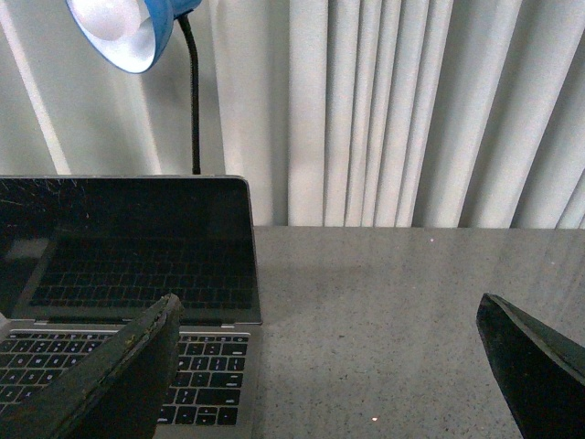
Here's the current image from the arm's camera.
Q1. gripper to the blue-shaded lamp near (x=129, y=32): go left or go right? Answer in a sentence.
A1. To bring the tool in line with the blue-shaded lamp near (x=129, y=32), nudge it left.

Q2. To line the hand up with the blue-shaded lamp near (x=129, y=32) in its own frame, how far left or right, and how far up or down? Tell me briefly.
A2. Move 16.5 cm left and 5.6 cm up.

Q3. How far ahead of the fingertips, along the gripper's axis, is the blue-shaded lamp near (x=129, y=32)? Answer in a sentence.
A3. Along the gripper's pointing direction, the blue-shaded lamp near (x=129, y=32) lies ahead of the fingertips by 31.3 cm.

